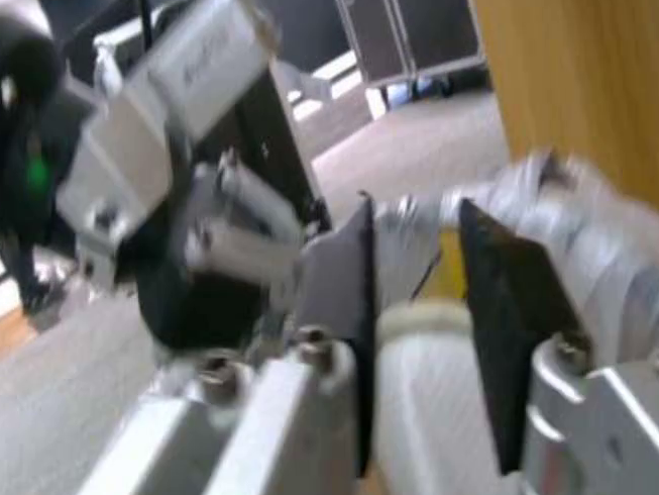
1. The spot at (x=534, y=126) — depth? A rough figure will do.
Approximately 413 mm
2. If you stretched a string from the spot at (x=534, y=126) straight to the spot at (x=544, y=32), how long would it be? A rough figure will do.
Approximately 61 mm
3. How far is the spot at (x=633, y=170) from me, looking through this camera? A rough figure will do.
Approximately 441 mm
4. If I'm looking through this camera, how far away is the spot at (x=602, y=60)? A rough figure will do.
Approximately 419 mm
5. I want to know how far the spot at (x=544, y=32) is from the camera. A rough figure will do.
Approximately 403 mm
